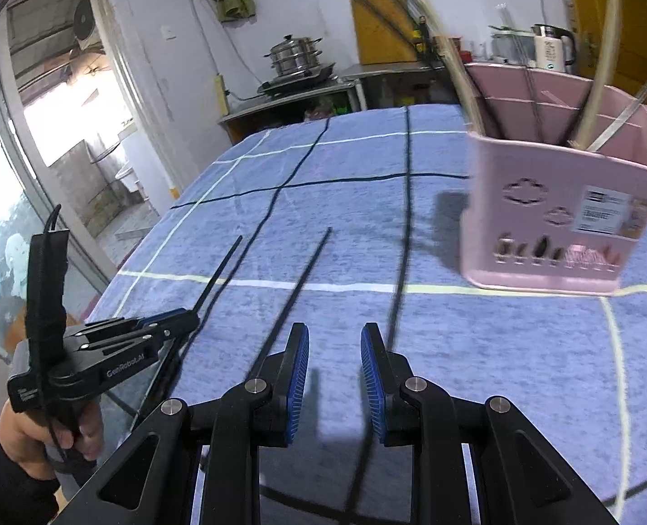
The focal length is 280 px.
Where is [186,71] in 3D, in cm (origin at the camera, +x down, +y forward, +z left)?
(-93.0, 100.0, 67.6)

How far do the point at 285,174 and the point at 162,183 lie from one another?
5.234ft

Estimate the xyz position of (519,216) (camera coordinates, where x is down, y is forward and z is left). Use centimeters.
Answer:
(-2.7, 13.3, -11.4)

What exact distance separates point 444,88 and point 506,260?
1.446 metres

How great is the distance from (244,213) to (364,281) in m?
0.202

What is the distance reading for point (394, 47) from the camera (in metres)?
1.116

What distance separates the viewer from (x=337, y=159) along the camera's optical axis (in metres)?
0.385

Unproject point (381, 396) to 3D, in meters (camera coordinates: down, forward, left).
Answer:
(0.041, 0.076, -0.017)

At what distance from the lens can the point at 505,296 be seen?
163mm

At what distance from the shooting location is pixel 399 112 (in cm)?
46.7

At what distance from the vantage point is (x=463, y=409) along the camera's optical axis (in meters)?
0.066

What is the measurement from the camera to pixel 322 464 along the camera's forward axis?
12.6 centimetres

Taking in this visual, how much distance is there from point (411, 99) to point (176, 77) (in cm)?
120.9

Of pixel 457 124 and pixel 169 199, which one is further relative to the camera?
pixel 169 199

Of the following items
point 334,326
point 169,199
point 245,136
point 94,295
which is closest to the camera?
point 334,326

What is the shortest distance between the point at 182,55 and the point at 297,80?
61.2cm

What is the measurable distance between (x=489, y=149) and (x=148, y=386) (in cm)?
29.9

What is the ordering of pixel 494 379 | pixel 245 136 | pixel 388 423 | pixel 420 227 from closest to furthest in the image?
pixel 388 423, pixel 494 379, pixel 420 227, pixel 245 136

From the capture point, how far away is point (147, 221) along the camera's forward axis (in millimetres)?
2232

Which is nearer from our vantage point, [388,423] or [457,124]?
[388,423]

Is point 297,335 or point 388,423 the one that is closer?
point 388,423

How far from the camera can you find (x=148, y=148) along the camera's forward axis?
3.693 ft

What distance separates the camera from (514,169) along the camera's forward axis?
114 mm
